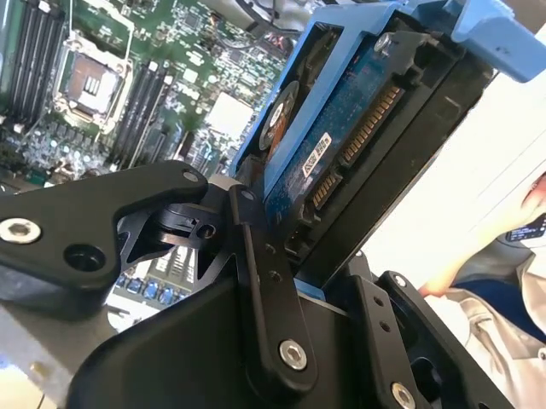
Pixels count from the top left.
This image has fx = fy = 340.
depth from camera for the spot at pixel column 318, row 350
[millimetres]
Around 80 millimetres.

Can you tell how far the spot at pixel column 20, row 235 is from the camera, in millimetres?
Around 63 millimetres.

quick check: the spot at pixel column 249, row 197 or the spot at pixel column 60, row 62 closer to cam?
The spot at pixel column 249, row 197.

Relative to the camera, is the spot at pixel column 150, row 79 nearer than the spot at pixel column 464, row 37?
No.

